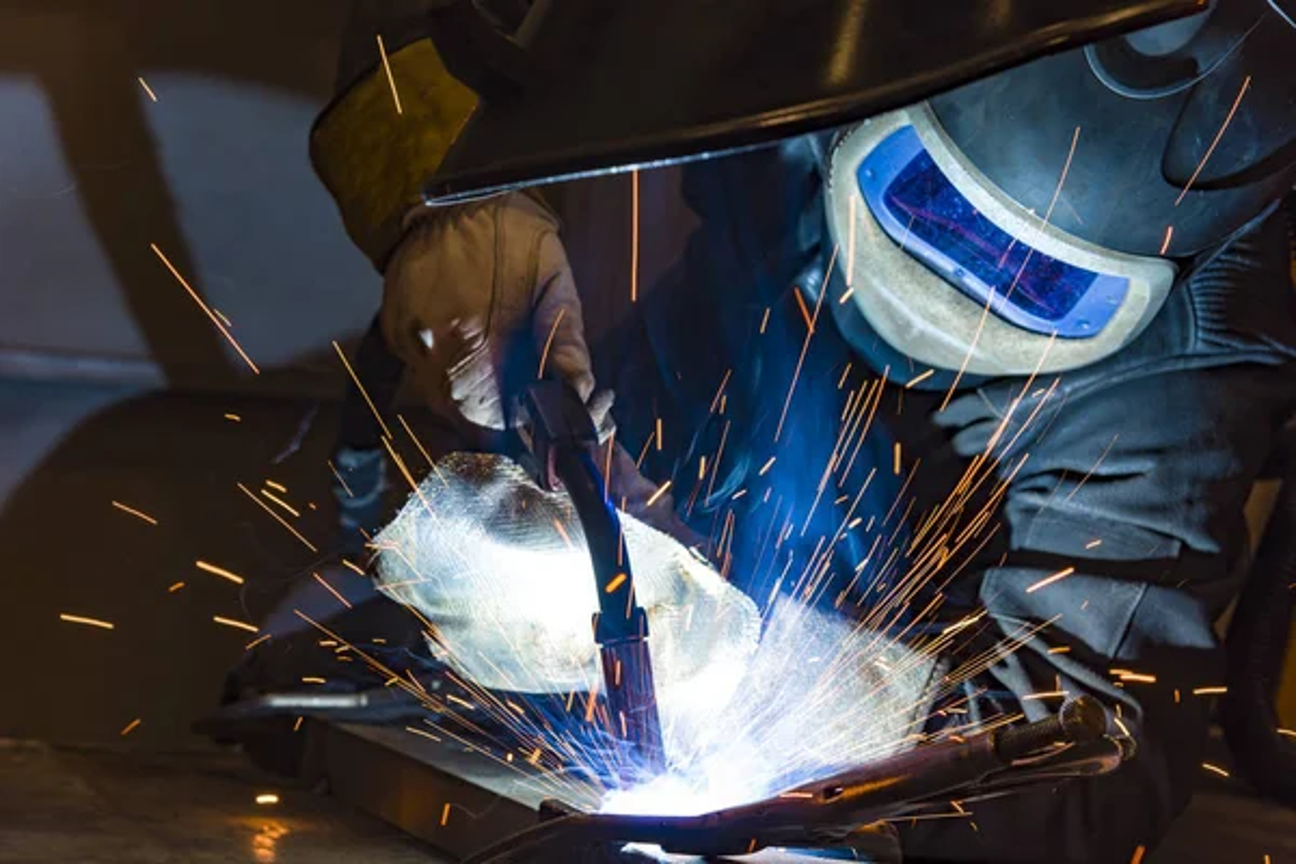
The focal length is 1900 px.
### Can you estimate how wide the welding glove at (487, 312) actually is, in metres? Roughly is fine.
roughly 0.14 metres

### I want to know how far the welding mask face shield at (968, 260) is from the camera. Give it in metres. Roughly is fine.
I'd say 1.05 metres.

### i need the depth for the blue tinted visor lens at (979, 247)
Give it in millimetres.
Roughly 1040 millimetres from the viewpoint.

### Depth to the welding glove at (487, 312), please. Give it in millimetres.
Around 1136 millimetres.

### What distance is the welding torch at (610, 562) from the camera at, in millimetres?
Somewhere near 1012 millimetres.

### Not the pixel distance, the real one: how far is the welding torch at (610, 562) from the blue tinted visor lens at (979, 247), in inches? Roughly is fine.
They're about 10 inches apart.

